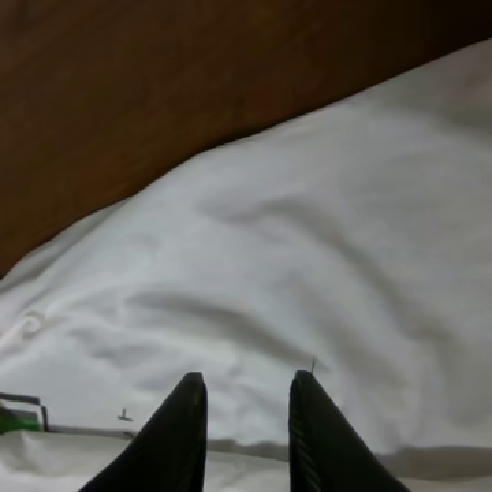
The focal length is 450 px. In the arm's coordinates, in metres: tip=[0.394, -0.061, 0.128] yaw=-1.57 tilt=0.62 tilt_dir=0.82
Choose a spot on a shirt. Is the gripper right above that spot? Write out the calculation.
Shirt: pixel (362, 233)
Where the gripper would land: (379, 310)
Error right in the image ≈ -0.009 m
Error up in the image ≈ 0.037 m
Image right, in the arm's axes = (cos(yaw), sin(yaw)) = (cos(-1.57), sin(-1.57)) = (0.001, -1.000)
Image up, in the arm's axes = (-sin(yaw), cos(yaw)) = (1.000, 0.001)
Move = error right * image right + error up * image up = -0.009 * (0.001, -1.000) + 0.037 * (1.000, 0.001) = (0.037, 0.009) m
Target = tip + move = (0.394, -0.061) + (0.037, 0.009) = (0.431, -0.052) m
Distance to move = sqrt(0.037^2 + 0.009^2) = 0.038 m
Lined up (within 0.02 m)? 0.038 >= 0.02, so no
